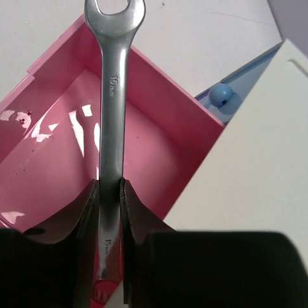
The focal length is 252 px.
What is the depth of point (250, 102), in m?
0.164
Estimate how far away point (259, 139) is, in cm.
16.3
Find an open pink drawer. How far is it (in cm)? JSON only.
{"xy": [44, 161], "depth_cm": 20.9}
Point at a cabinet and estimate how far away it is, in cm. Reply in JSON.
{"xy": [262, 148], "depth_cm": 16.2}
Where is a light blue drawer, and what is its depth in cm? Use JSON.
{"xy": [254, 78], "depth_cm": 17.7}
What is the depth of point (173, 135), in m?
0.220
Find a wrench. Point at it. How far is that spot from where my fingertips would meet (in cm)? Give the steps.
Where the fingertips would meet: pixel (110, 185), depth ≈ 14.9 cm
Wrench: pixel (111, 96), depth ≈ 13.1 cm
Forward = object depth - fingertip depth = 13.1 - 14.9 = -1.8 cm
Right of the fingertips ≈ 0.1 cm
Down from the fingertips ≈ -4.8 cm
Straight-line distance = √(forward² + right² + down²) = √((-1.8)² + 0.1² + (-4.8)²) = 5.1 cm
